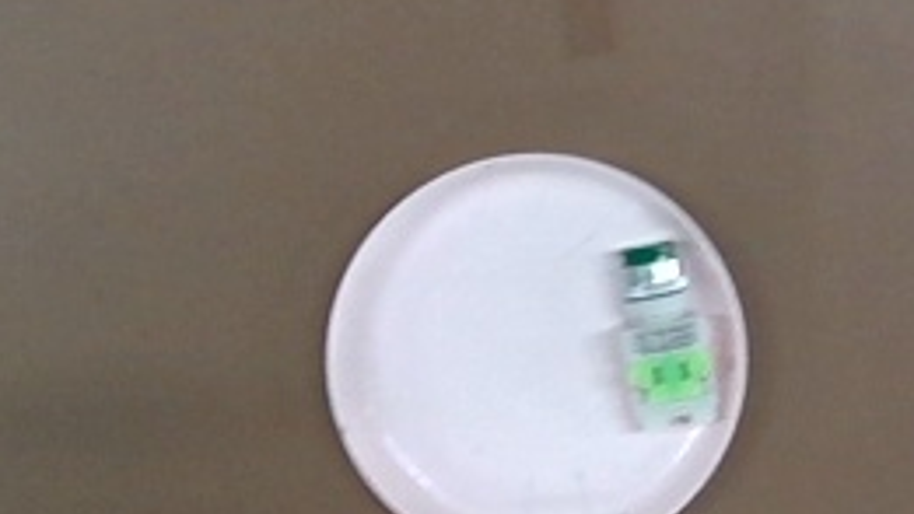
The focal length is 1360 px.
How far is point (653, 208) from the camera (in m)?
0.601
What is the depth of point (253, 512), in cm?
62.2
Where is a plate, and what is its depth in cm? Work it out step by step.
Location: (474, 417)
Edges: (327, 360), (747, 360)
Span in pixels = 747 − 327 = 420 px
Real span ≈ 18.7 cm
Distance from the camera = focal length × real span / span in pixels = 1360 × 18.7 / 420 = 60.6 cm
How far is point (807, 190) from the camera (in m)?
0.610
